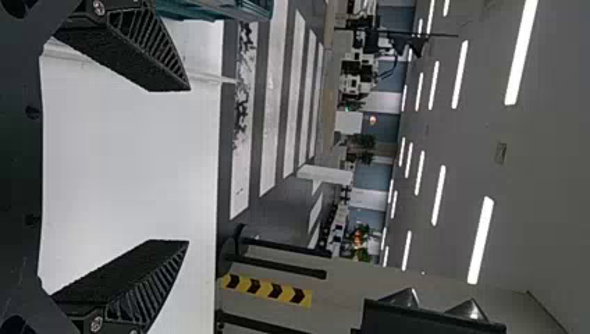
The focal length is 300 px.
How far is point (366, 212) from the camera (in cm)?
1428.8
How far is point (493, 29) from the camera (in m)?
4.430
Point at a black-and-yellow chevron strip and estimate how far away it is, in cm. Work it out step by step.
Location: (273, 291)
Edges: (223, 281), (311, 299)
Apparent span = √((311 − 223)² + (299 − 281)²) = 90 px
Physical span ≈ 75.1 cm
Distance = focal length × physical span / apparent span = 300 × 75.1 / 90 = 250.3 cm
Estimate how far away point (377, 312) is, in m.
1.628
